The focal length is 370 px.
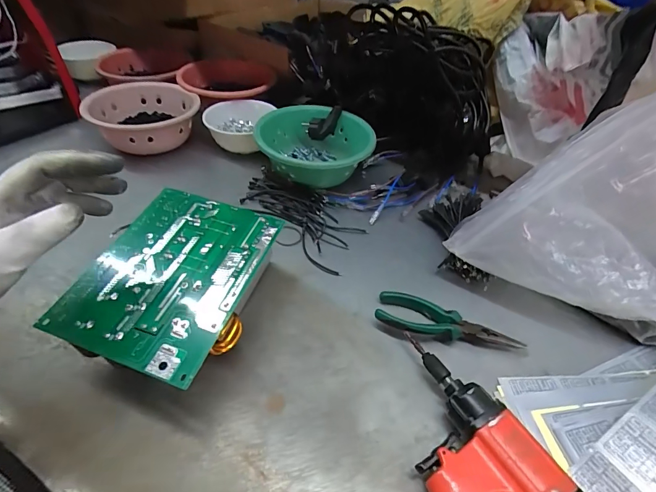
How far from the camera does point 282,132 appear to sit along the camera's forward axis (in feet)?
2.038

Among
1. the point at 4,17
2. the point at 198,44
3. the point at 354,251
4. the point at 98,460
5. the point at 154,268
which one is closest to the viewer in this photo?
the point at 98,460

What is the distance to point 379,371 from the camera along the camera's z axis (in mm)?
376

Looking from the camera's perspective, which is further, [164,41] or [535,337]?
[164,41]

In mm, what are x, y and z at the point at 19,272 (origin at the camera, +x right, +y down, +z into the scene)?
(-207, 18, 249)

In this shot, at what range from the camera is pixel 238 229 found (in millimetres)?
399

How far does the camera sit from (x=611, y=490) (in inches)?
11.92

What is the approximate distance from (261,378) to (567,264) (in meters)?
0.327

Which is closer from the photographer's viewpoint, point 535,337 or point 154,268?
point 154,268

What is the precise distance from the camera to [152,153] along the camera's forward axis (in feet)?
2.023

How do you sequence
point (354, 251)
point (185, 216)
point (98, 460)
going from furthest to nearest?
point (354, 251), point (185, 216), point (98, 460)

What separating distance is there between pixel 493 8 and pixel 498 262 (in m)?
0.545

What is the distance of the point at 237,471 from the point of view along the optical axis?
0.306m

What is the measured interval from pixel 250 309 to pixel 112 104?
18.78 inches

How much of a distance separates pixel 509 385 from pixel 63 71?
2.693 ft

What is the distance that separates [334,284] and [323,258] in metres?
0.045

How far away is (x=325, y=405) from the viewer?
0.351 m

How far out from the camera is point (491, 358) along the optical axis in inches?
15.83

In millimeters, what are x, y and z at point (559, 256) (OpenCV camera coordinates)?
(231, 10, 372)

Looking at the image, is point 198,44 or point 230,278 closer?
point 230,278

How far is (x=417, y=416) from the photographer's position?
1.140ft

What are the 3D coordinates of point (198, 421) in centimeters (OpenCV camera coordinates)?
(-11.5, 15.5, 32.8)

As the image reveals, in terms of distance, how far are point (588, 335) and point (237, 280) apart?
0.394 m
